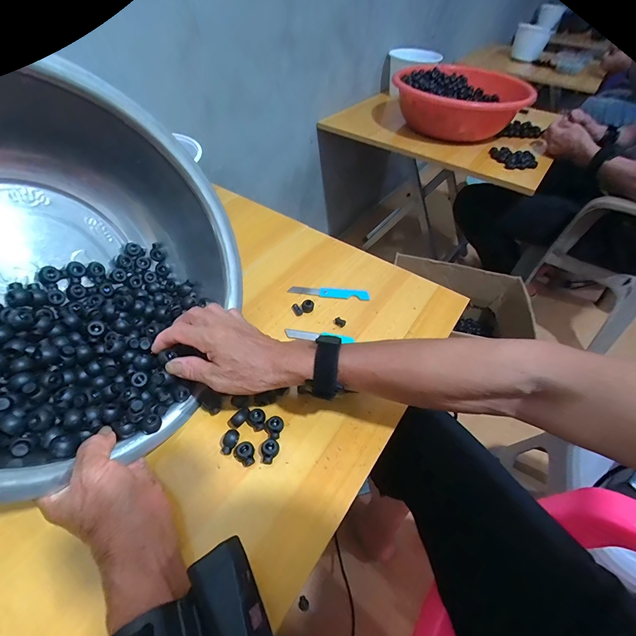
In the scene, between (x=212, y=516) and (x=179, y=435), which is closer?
(x=212, y=516)

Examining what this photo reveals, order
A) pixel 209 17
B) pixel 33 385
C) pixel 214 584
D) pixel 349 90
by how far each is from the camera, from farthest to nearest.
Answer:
1. pixel 349 90
2. pixel 209 17
3. pixel 33 385
4. pixel 214 584

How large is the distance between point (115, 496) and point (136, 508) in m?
0.018

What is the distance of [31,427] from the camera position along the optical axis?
0.875 ft

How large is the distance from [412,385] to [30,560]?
338 mm

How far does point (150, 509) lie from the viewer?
0.255 metres

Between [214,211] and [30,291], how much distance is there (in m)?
0.194

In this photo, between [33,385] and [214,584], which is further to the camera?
[33,385]

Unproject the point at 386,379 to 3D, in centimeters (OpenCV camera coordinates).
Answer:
(5.9, 5.2, 27.8)

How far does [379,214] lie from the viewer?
4.951ft

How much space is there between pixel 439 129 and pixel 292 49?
416 mm

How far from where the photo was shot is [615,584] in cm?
33.1

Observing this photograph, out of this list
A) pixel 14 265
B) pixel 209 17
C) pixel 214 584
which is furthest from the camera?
pixel 209 17

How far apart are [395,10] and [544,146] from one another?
59.6cm

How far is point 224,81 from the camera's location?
2.132 ft

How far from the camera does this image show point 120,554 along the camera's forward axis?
22.3 cm

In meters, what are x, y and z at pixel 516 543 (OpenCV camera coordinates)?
(0.211, 0.240, 0.348)

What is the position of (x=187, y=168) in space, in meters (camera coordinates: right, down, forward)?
(-0.140, -0.160, 0.351)

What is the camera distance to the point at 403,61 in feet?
3.344

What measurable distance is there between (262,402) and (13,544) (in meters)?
0.226

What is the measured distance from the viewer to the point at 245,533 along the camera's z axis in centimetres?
27.6

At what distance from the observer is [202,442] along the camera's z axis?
33.5 cm

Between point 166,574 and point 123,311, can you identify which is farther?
point 123,311
